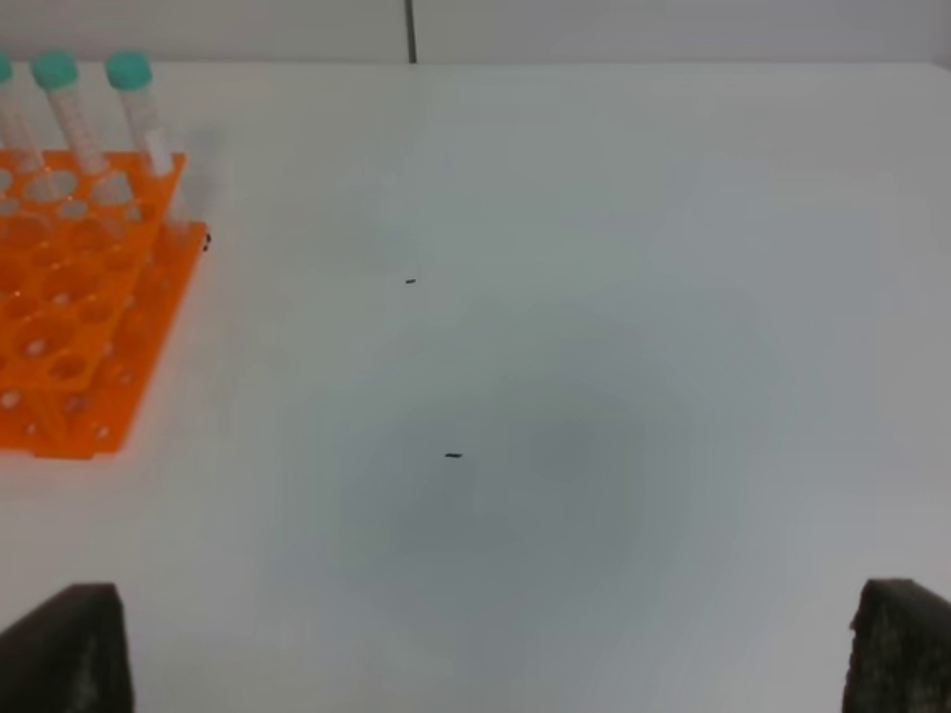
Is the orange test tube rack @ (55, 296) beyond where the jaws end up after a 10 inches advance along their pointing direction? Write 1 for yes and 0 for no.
1
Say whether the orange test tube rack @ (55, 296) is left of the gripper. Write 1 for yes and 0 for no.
1
